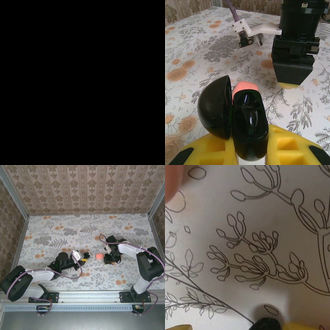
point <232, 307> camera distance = 10 cm
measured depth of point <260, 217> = 8 cm
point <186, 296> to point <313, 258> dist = 6 cm
